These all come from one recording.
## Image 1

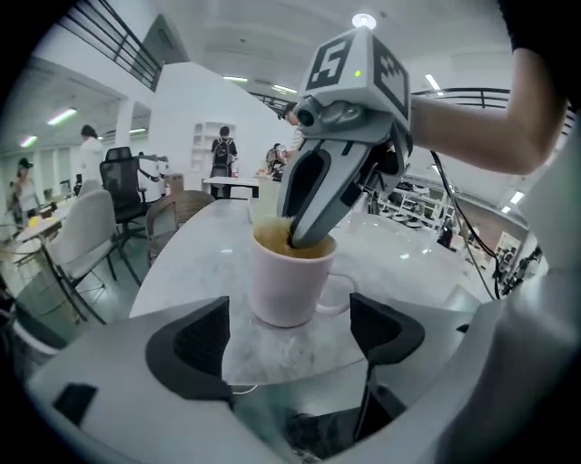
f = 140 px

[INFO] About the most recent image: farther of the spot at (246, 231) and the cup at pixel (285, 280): spot at (246, 231)
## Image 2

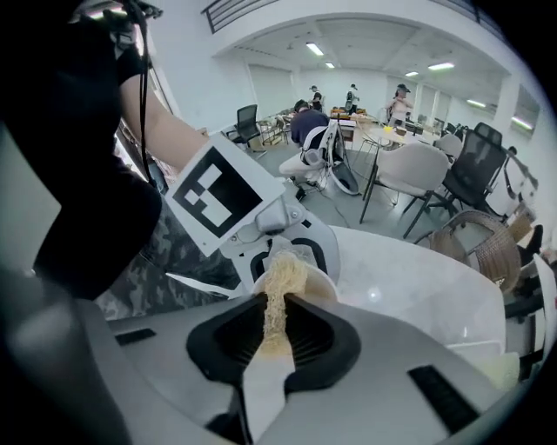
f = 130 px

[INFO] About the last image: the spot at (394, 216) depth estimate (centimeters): 103.3
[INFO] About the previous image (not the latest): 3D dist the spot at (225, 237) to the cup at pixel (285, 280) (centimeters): 22.1
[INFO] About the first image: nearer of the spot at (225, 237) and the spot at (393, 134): spot at (393, 134)
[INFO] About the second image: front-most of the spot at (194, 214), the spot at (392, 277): spot at (194, 214)
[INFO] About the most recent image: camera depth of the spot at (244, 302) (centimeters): 8.5
